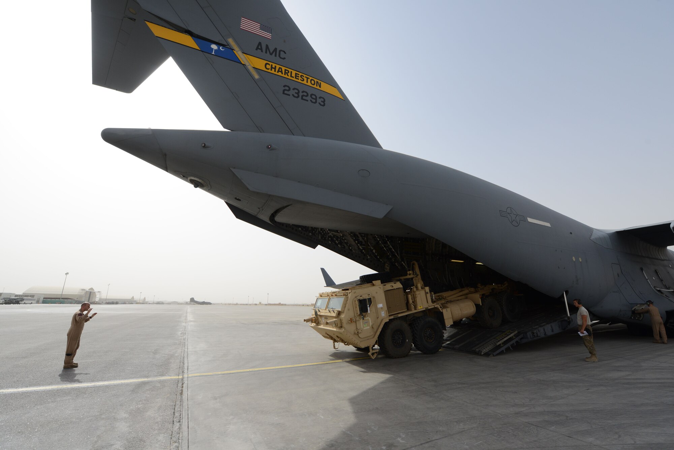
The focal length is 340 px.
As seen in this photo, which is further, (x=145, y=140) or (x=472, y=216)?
(x=472, y=216)

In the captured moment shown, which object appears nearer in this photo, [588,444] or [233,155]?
[588,444]

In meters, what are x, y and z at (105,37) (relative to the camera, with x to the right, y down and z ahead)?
(-3.24, -2.63, 4.71)

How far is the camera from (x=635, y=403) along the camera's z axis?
403 cm

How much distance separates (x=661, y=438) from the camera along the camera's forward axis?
305cm

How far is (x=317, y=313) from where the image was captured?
7.77 meters

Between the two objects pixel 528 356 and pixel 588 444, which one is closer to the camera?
pixel 588 444

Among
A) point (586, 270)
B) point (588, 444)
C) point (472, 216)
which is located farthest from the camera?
point (586, 270)

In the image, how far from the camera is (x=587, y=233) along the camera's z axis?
379 inches

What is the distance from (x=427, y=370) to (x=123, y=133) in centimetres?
599

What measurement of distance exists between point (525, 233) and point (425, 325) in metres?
3.03

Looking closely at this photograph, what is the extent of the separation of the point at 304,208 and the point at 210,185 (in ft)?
4.96

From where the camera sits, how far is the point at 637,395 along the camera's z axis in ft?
14.3

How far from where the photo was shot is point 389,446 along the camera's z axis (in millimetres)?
2916

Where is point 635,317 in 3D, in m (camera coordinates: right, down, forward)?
(8.35, 2.59, 9.41)

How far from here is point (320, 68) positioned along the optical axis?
6094mm

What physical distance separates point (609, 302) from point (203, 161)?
10708 millimetres

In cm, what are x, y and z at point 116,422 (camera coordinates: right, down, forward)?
(-233, 209, 355)

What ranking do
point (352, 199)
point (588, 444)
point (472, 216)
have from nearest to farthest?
point (588, 444)
point (352, 199)
point (472, 216)

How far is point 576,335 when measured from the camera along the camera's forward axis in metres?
10.5

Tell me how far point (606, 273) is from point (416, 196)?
7.06 meters

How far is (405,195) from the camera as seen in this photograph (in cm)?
594

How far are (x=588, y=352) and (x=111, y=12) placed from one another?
1095 cm
